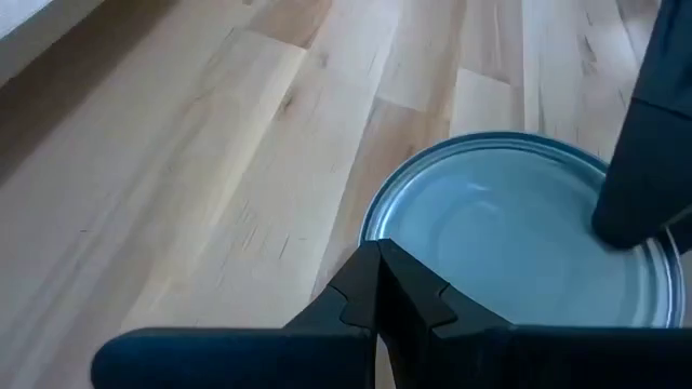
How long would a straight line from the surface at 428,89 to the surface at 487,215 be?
Roughly 6.6 cm.
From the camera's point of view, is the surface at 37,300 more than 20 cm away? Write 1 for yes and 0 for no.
0
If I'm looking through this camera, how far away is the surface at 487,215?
Roughly 12.0 cm.
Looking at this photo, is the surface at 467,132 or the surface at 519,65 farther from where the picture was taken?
The surface at 519,65.
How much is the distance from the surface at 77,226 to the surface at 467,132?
Roughly 14.4 cm.
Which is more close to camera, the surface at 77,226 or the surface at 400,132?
The surface at 77,226.
